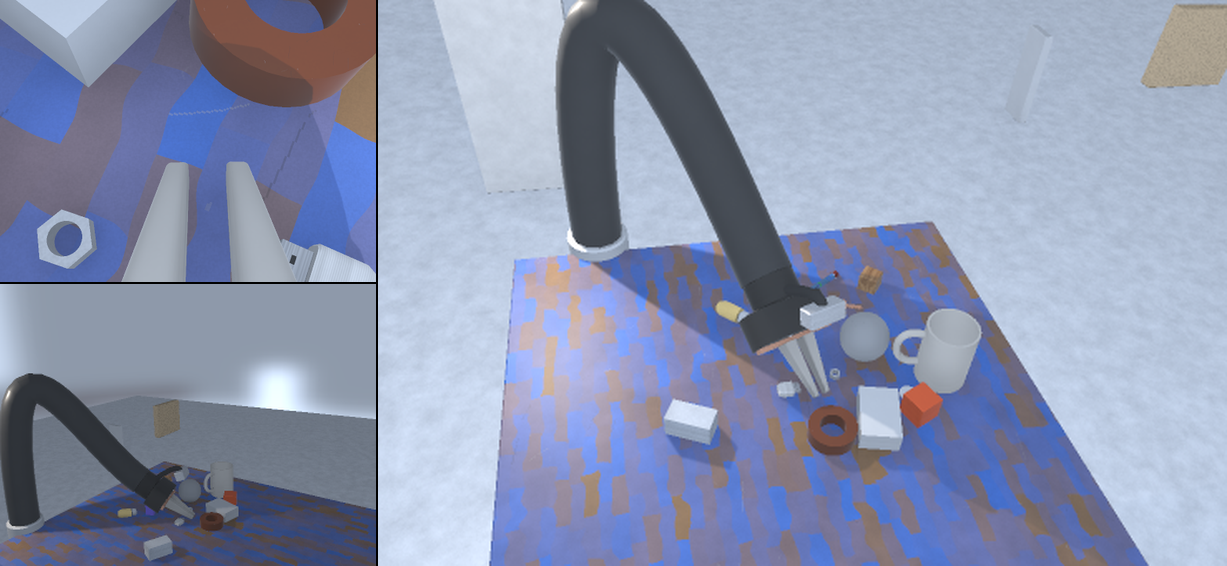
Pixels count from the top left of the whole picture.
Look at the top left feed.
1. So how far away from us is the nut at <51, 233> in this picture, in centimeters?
10.0 centimeters
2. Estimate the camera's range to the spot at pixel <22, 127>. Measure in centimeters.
11.3 centimeters
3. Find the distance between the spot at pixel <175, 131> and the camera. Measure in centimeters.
11.5 centimeters
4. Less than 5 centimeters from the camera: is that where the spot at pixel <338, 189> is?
no
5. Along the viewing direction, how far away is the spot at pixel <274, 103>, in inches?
4.6 inches
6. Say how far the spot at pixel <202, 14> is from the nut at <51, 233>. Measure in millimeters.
71 millimeters
